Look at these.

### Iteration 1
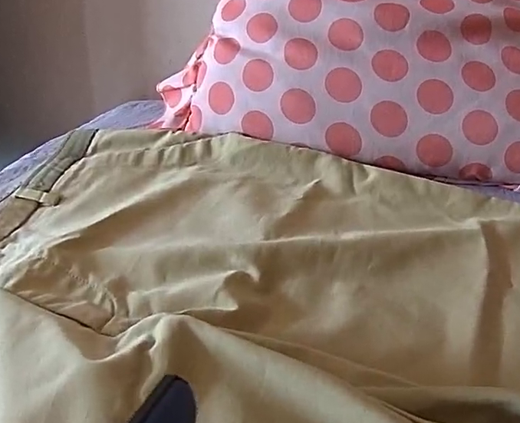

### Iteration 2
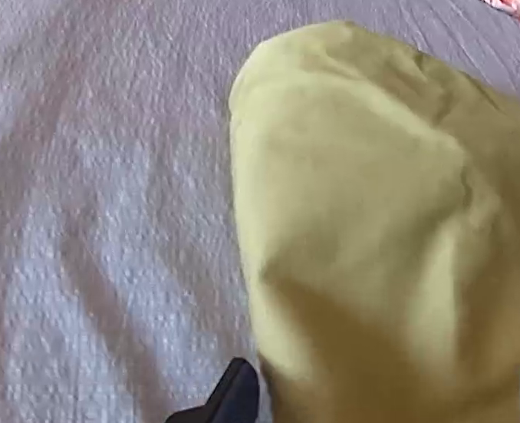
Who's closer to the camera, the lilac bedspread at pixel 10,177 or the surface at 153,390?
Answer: the surface at 153,390
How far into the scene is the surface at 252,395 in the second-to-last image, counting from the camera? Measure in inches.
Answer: 6.5 in
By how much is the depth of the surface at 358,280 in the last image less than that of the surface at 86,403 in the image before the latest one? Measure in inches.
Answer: 0.9 in
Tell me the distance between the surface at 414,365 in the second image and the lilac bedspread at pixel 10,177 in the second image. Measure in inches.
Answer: 5.7 in
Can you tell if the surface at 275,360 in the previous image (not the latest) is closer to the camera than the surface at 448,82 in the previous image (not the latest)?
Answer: yes
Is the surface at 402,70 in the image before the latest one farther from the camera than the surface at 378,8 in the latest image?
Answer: yes
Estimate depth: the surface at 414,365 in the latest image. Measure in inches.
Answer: 4.9 in
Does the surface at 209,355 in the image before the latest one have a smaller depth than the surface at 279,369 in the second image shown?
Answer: no
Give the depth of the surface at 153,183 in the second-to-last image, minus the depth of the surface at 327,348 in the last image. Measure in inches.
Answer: 9.4 in
